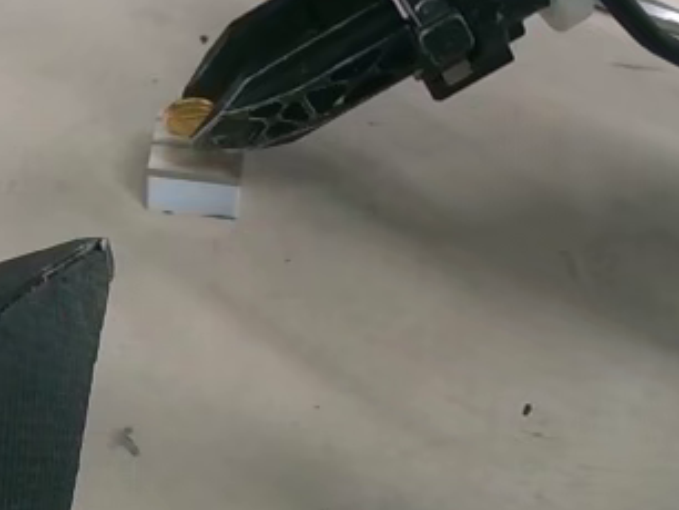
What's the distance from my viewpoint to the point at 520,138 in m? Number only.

0.331

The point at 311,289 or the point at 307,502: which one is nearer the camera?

point at 307,502

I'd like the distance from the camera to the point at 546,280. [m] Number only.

0.284

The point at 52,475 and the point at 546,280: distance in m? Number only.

0.223

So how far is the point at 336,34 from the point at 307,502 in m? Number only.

0.128

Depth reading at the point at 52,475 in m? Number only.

0.082

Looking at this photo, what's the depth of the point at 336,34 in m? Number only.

0.249

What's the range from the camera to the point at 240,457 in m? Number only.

0.220

